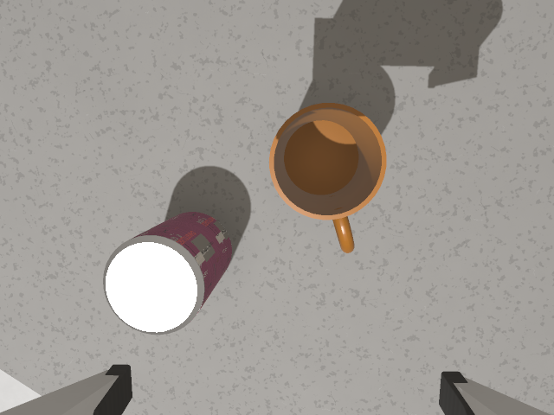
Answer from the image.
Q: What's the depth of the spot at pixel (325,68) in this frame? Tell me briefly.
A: Estimated at 34.5 cm.
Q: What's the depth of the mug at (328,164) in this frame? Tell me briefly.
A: Estimated at 35.4 cm.
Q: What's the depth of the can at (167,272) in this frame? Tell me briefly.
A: Estimated at 26.9 cm.
